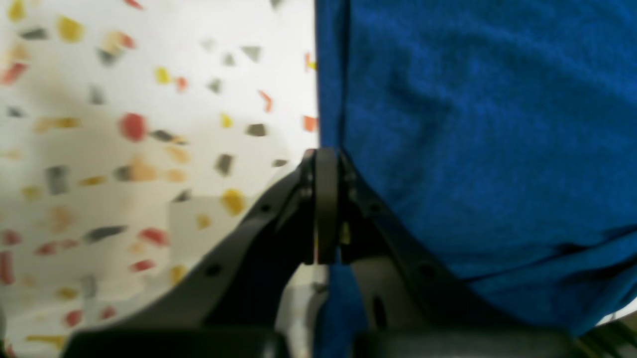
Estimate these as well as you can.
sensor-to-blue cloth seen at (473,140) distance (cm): 14.4
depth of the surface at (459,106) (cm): 14.0
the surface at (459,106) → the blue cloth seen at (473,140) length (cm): 2.0
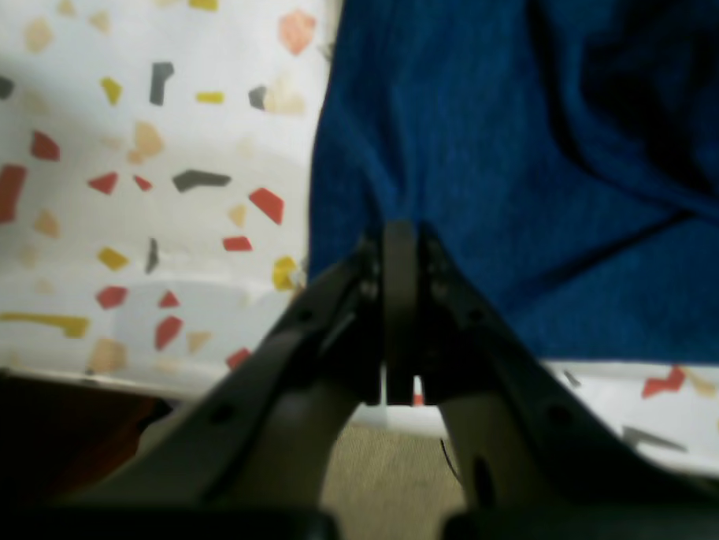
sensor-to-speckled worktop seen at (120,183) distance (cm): 15.9
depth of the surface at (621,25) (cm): 12.6
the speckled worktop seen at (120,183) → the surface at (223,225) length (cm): 3.8
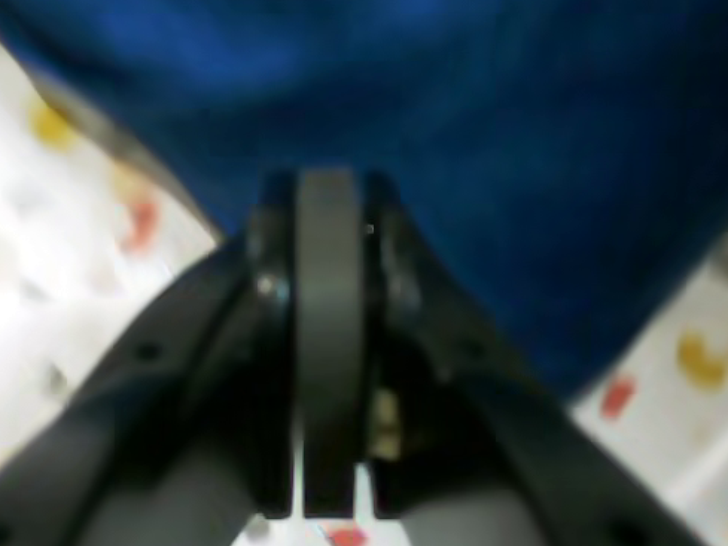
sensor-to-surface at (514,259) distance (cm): 19.3
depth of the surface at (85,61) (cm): 18.9
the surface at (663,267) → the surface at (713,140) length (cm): 3.2
